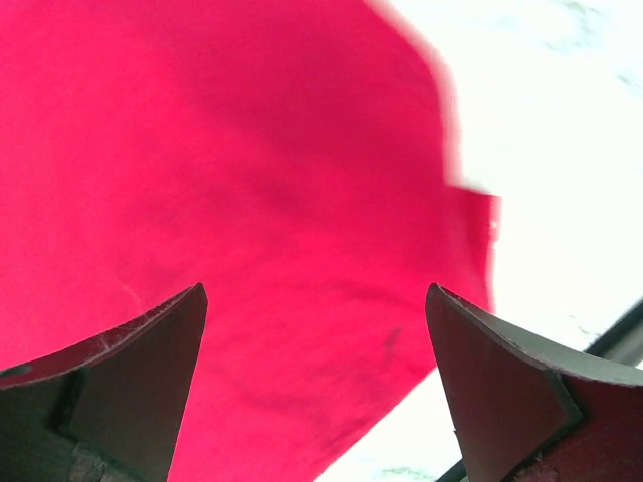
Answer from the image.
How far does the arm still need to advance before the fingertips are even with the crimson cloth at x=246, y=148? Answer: About 7.8 cm.
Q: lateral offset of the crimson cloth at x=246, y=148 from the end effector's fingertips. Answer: 3.3 cm left.
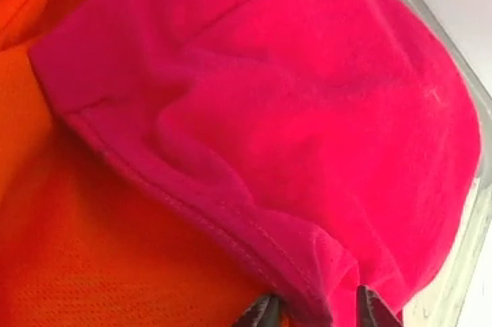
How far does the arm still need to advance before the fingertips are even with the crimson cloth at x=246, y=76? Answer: About 7.7 cm.
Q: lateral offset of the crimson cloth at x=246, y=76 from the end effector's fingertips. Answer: 2.4 cm left.
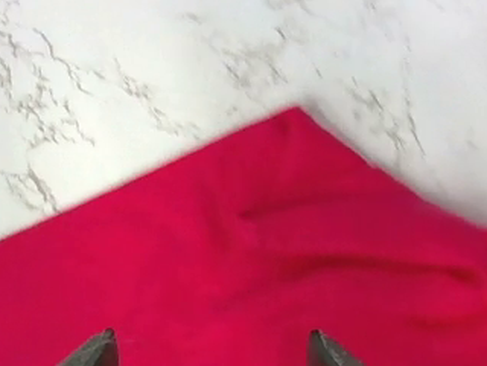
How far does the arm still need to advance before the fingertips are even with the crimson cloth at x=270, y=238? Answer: About 15.3 cm.
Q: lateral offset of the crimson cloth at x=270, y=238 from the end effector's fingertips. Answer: 3.3 cm right.
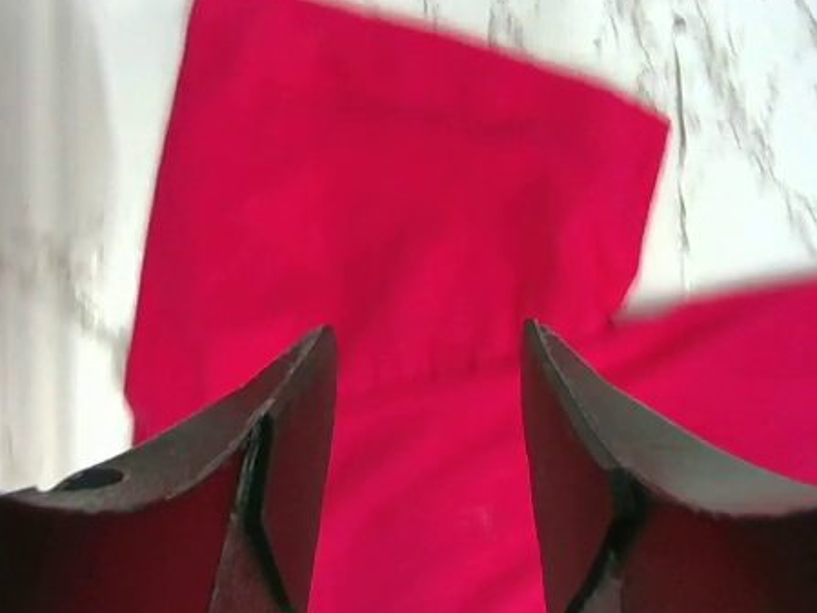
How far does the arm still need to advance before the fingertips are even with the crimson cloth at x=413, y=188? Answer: About 11.7 cm.
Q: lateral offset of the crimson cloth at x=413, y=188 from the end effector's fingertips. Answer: 0.6 cm left.
